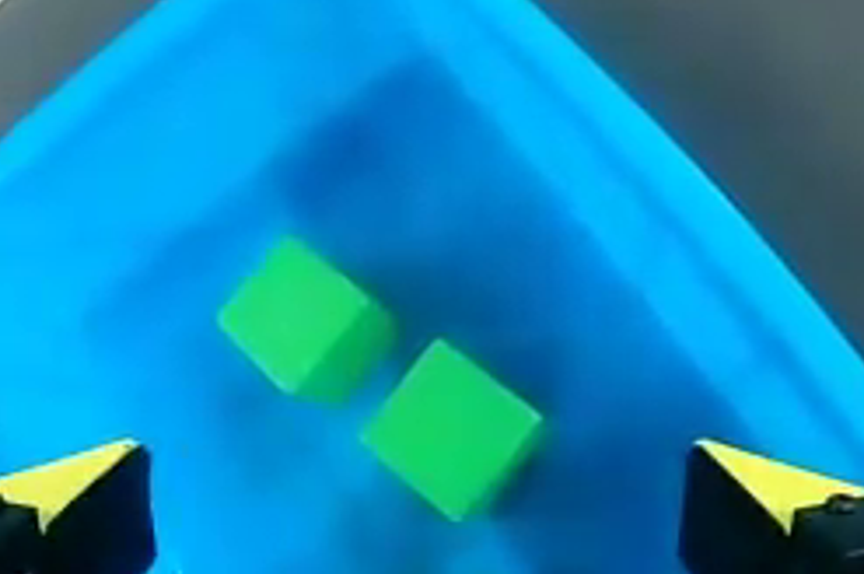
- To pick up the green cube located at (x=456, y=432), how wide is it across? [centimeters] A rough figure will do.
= 3
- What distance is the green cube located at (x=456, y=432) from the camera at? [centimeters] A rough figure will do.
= 15
